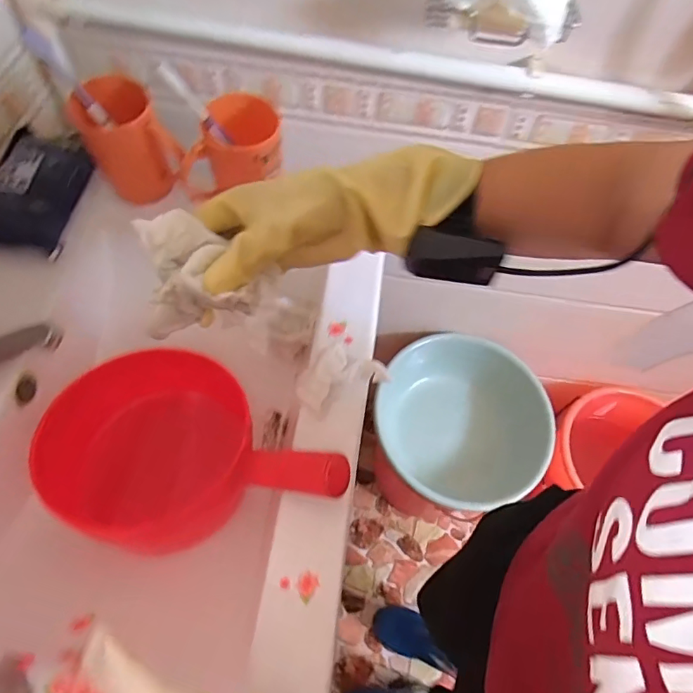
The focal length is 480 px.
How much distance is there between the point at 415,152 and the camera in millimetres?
358

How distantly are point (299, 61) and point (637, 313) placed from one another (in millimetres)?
794

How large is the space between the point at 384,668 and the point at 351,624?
0.113 meters

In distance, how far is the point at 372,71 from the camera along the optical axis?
23.15 inches

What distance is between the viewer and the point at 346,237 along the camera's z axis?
0.359 meters

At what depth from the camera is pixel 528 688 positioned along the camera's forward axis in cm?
30.2

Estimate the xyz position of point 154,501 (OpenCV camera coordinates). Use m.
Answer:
(-0.189, 0.153, 0.475)

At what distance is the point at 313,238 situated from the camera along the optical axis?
346 millimetres

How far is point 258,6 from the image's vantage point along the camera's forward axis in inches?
20.88

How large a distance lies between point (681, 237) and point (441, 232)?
0.141 meters

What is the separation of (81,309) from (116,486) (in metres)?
0.248

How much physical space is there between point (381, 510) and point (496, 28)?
1.084 meters

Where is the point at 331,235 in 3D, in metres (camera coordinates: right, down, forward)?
(-0.011, -0.082, 0.355)

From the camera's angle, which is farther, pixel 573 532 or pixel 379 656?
pixel 379 656

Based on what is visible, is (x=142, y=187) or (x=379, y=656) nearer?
(x=142, y=187)

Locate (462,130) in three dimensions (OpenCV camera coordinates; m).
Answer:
(0.158, -0.293, 0.653)

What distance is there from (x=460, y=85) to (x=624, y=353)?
0.754 meters

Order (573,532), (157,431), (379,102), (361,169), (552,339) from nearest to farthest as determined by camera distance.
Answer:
(573,532)
(361,169)
(157,431)
(379,102)
(552,339)

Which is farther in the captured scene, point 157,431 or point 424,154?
point 157,431

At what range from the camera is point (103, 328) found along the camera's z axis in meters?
0.624

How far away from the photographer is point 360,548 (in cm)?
121.5

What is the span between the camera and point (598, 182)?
1.140 feet

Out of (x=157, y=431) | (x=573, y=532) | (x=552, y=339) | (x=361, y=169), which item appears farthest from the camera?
(x=552, y=339)
